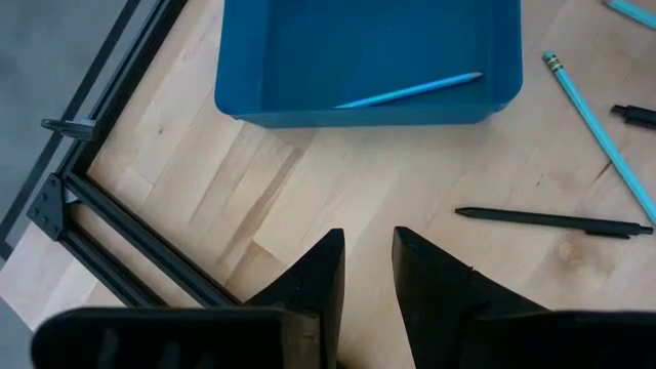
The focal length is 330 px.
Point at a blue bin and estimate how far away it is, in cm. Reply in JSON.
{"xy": [318, 54], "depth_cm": 35.7}
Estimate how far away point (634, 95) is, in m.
0.28
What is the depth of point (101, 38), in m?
1.61
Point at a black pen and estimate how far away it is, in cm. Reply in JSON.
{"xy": [609, 229], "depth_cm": 26.3}
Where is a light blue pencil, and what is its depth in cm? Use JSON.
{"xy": [549, 56], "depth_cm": 29.5}
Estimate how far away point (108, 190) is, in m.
0.41
